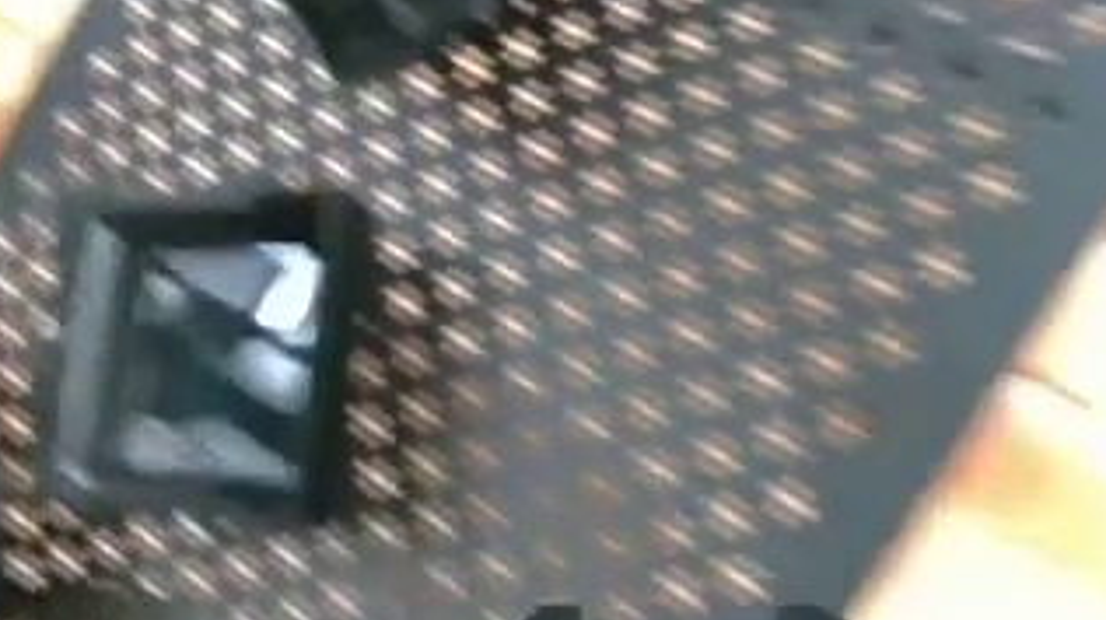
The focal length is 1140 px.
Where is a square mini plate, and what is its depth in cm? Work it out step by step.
Location: (218, 288)
Edge pixels: (202, 502), (212, 205)
Apparent size = sqrt((212 - 202)**2 + (502 - 205)**2) = 297 px
True size ~ 5.9 cm
Distance from the camera = focal length * true size / apparent size = 1140 * 5.9 / 297 = 22.6 cm
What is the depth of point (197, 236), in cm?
22.6
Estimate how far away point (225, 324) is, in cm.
22.6
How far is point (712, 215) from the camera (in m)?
0.209
